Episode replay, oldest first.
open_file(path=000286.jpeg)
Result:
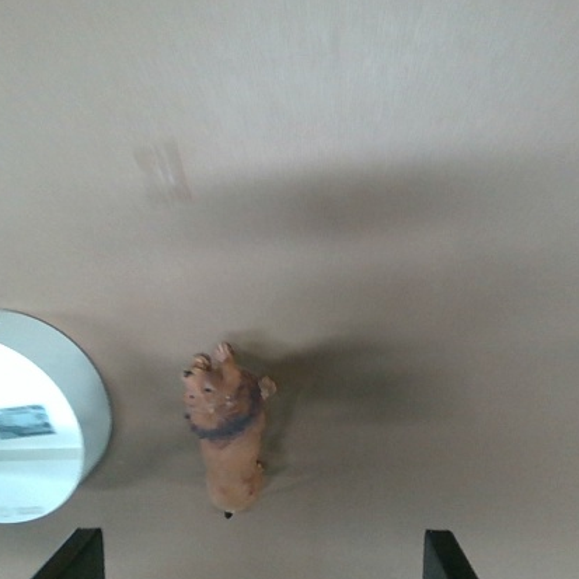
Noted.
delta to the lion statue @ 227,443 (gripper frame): 2cm to the left, 1cm up, 8cm forward
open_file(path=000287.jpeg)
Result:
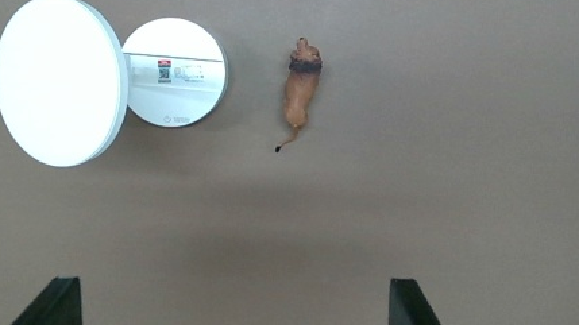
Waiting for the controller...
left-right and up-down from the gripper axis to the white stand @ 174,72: 9cm to the left, 5cm up
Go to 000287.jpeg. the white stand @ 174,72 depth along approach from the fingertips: 41cm
